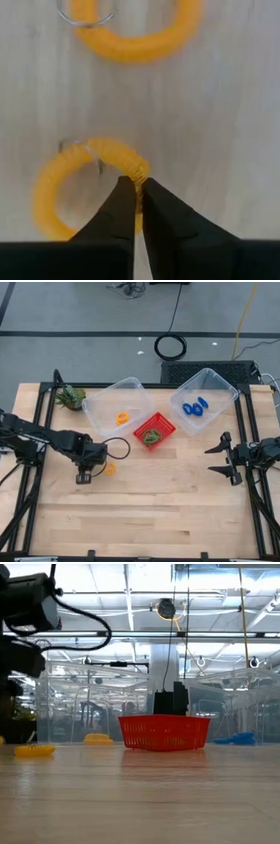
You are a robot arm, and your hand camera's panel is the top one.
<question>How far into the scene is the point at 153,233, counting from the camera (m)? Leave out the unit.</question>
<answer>0.082</answer>
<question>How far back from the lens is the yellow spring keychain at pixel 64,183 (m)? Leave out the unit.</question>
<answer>0.109</answer>
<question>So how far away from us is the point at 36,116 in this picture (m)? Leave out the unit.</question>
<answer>0.100</answer>
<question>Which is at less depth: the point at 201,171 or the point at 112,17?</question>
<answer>point at 112,17</answer>
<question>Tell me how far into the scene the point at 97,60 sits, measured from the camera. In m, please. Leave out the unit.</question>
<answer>0.100</answer>
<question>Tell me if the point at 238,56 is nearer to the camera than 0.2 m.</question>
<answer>yes</answer>
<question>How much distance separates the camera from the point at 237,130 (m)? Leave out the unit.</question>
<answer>0.117</answer>
